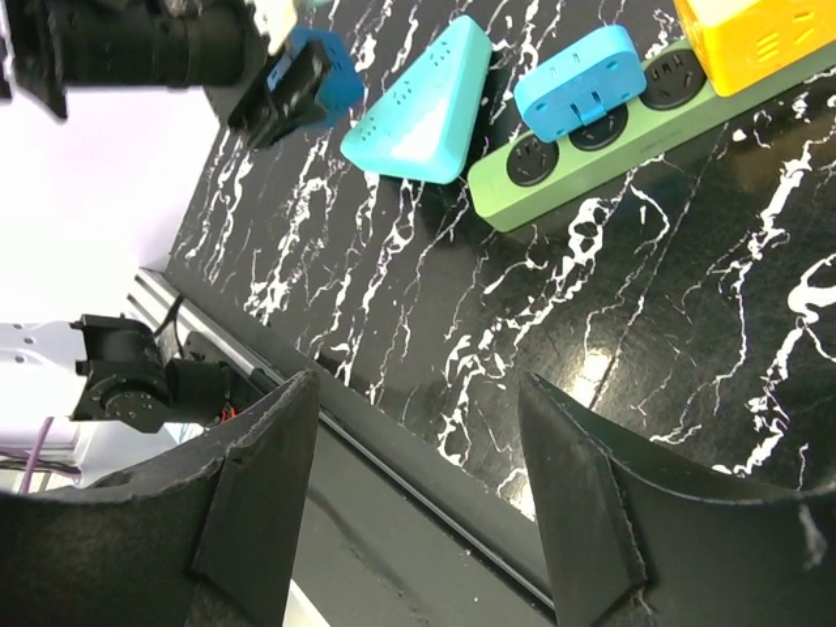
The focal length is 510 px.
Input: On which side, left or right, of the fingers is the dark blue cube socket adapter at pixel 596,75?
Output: In this image, the dark blue cube socket adapter at pixel 596,75 sits on the gripper's right.
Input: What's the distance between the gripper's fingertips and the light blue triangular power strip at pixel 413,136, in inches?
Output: Distance from the claw tips to the light blue triangular power strip at pixel 413,136 is estimated at 11.0 in.
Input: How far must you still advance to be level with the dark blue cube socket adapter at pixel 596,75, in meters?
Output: The forward distance from the fingertips along the approach axis to the dark blue cube socket adapter at pixel 596,75 is 0.185 m.
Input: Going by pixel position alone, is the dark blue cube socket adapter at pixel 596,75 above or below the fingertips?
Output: In the photo, the dark blue cube socket adapter at pixel 596,75 is above the fingertips.
